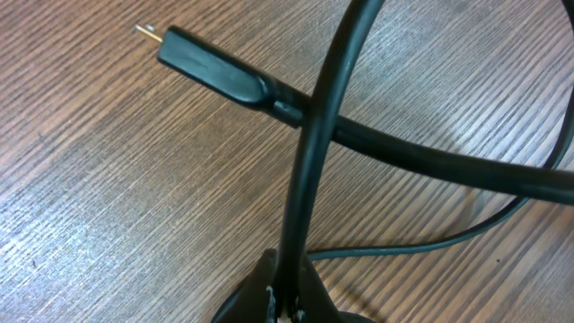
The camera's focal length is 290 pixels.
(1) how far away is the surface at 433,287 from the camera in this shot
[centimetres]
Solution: 18.8 cm
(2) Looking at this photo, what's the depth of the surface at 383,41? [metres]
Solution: 0.170 m
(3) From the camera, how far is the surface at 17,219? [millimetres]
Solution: 129 mm
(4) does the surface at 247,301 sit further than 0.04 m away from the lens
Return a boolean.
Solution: true
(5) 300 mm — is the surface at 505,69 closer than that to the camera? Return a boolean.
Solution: true
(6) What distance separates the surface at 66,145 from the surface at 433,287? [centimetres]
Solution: 22.3 cm
